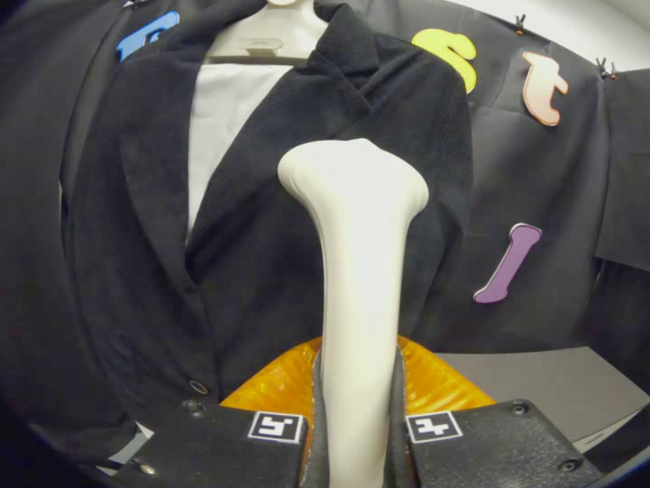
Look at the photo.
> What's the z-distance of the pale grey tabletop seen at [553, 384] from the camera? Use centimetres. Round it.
The camera is 37 centimetres from the pale grey tabletop seen at [553, 384].
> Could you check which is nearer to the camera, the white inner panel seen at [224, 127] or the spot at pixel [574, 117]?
The white inner panel seen at [224, 127] is closer to the camera.
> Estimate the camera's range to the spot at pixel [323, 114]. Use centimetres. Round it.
I'd estimate 20 centimetres.
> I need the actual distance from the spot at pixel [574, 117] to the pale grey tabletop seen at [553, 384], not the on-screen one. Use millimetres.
Somewhere around 862 millimetres.
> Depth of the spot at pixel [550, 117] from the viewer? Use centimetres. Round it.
Close to 58 centimetres.
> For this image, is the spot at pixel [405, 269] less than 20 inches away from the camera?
yes
